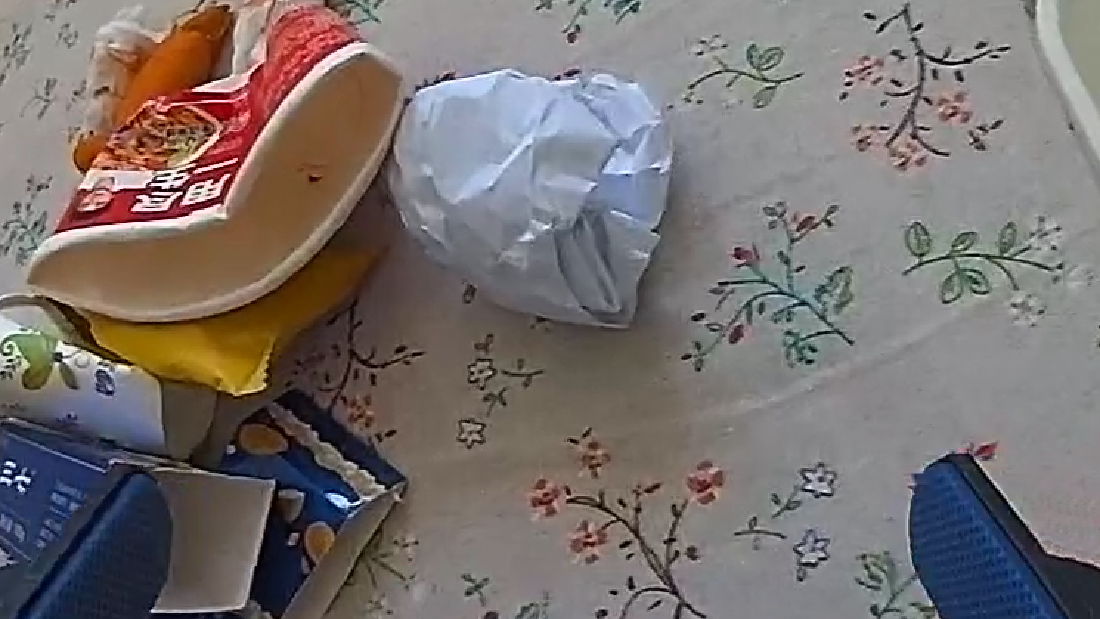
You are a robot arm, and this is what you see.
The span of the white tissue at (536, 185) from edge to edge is 7.5cm.
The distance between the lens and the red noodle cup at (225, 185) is 26.9cm.
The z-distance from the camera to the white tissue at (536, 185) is 22.2cm.
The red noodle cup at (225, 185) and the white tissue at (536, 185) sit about 10.7cm from each other.
